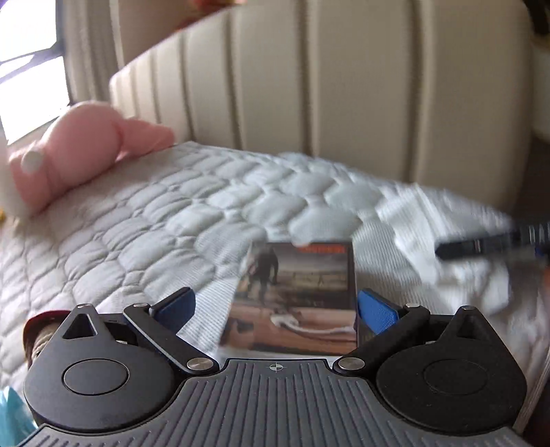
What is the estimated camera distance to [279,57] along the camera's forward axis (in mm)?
390

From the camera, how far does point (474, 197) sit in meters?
0.291

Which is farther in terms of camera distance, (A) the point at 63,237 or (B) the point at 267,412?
(A) the point at 63,237

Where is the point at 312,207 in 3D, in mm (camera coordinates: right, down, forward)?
(44, -23, 303)

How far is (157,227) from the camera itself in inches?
12.14

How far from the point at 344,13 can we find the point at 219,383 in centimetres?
44.4

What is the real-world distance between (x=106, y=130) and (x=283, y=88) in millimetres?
422

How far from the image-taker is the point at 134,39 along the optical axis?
0.880m

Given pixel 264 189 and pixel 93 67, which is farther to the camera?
pixel 93 67

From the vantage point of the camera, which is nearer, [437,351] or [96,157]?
[437,351]

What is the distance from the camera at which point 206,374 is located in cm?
5.7

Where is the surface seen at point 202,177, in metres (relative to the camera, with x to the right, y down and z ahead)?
(-0.120, -0.082, 0.410)

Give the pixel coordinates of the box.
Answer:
(296, 299)

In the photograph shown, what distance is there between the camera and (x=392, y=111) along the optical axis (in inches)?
12.72

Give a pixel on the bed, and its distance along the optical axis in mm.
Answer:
(138, 220), 330 mm

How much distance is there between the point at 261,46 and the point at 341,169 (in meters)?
0.281

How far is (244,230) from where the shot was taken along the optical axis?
0.281 m

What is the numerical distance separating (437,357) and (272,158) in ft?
1.396

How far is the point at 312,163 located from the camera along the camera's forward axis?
1.341 feet
